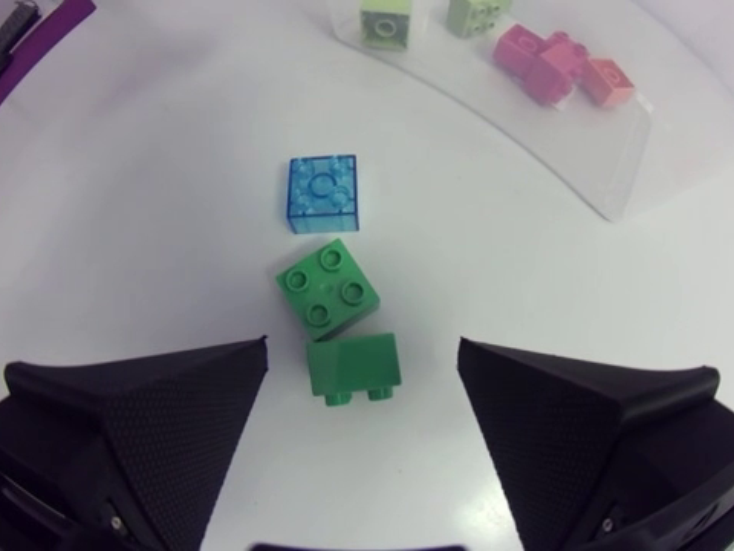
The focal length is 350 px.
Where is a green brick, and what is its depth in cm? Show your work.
Location: (331, 296)
Edges: (307, 258), (349, 325)
Span in pixels = √((349 - 307)² + (325 - 258)²) = 79 px
Real span ≈ 3.2 cm
Distance = focal length · real span / span in pixels = 350 · 3.2 / 79 = 14.2 cm
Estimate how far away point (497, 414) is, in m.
0.08
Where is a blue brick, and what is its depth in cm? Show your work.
Location: (321, 211)
Edges: (320, 156), (324, 231)
Span in pixels = √((324 - 320)² + (231 - 156)²) = 75 px
Real span ≈ 3.5 cm
Distance = focal length · real span / span in pixels = 350 · 3.5 / 75 = 16.3 cm
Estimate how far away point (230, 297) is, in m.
0.16
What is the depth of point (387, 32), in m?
0.19
